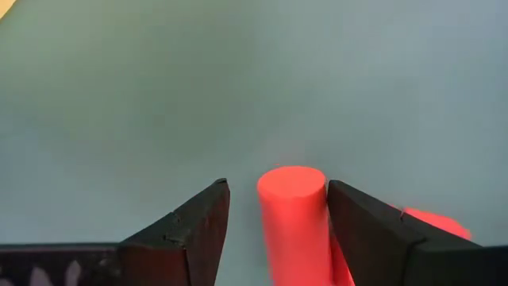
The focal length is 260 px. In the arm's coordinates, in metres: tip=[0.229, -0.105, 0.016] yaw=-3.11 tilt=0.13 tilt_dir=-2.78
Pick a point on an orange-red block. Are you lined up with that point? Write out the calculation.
Orange-red block: pixel (293, 214)
Going straight down, the gripper lands at: (280, 190)
Gap right in the picture ≈ 0.002 m
Gap up in the picture ≈ -0.003 m
Picture right, in the arm's axes = (cos(yaw), sin(yaw)) = (cos(-3.11), sin(-3.11)) = (-1.000, -0.032)
Picture up, in the arm's axes = (-sin(yaw), cos(yaw)) = (0.032, -1.000)
Move = gap right × picture right + gap up × picture up = 0.002 × (-1.000, -0.032) + (-0.003) × (0.032, -1.000) = (-0.002, 0.003) m
Goal = tip + move = (0.229, -0.105) + (-0.002, 0.003) = (0.227, -0.102) m
Distance to move = √((-0.002)² + 0.003²) = 0.004 m
Lined up (within 0.02 m)? 0.004 < 0.02, so yes
